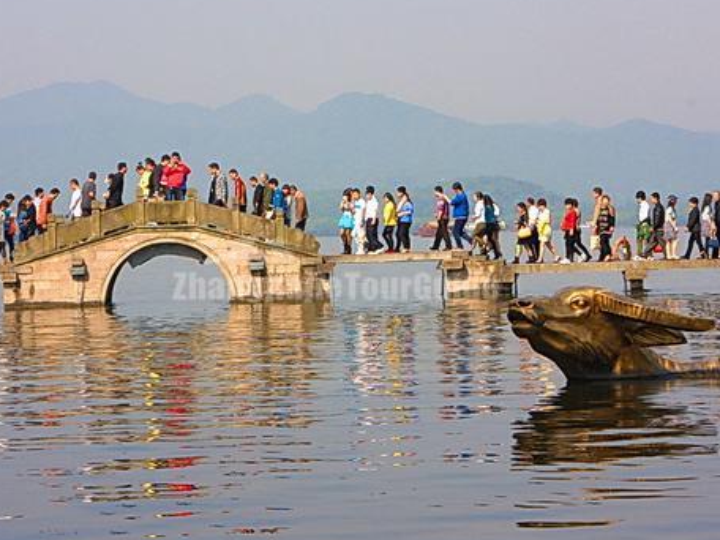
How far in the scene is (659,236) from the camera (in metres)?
51.7

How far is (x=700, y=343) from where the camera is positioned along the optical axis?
31906mm

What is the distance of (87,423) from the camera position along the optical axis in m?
22.0

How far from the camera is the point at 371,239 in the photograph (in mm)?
51878

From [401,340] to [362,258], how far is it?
15.2 m

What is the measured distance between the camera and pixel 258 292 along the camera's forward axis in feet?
161

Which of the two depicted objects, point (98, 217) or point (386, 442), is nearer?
point (386, 442)

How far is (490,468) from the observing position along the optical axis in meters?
17.5

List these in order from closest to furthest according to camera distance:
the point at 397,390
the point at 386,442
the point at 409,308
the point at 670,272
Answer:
1. the point at 386,442
2. the point at 397,390
3. the point at 409,308
4. the point at 670,272

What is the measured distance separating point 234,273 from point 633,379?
2741 cm

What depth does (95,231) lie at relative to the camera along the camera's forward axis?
49.1 m

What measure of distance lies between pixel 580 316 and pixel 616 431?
277cm

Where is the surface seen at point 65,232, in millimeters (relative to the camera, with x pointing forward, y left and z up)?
(49286, 7012, 884)

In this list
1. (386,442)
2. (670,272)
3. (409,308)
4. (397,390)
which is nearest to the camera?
(386,442)

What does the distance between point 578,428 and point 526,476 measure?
9.66ft

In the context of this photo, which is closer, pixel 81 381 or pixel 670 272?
pixel 81 381

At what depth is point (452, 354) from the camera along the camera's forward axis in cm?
3101

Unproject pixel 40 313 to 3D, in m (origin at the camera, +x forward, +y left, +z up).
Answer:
(47.75, 7.38, -1.00)

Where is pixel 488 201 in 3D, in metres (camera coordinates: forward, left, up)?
(51.53, -3.20, 1.71)

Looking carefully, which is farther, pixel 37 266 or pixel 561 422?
pixel 37 266

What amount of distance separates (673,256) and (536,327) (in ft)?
104

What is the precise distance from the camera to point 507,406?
73.6ft

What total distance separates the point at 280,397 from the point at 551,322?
4.25 meters
